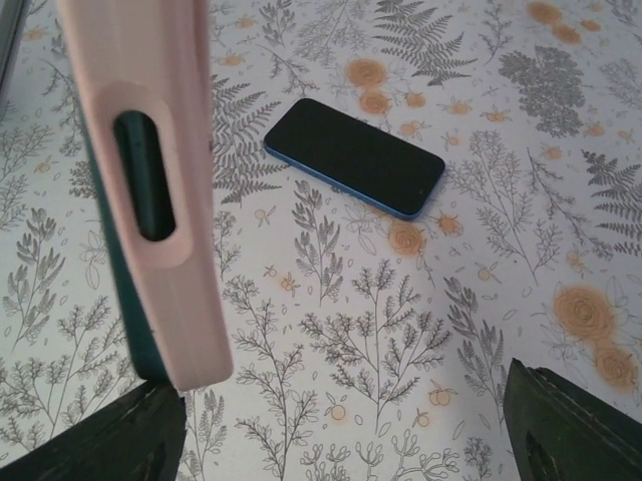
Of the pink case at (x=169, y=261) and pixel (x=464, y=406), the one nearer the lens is the pink case at (x=169, y=261).
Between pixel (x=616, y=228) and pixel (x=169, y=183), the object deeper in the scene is pixel (x=616, y=228).
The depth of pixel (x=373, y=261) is 32.6 cm.
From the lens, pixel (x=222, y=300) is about 30.9 cm away.
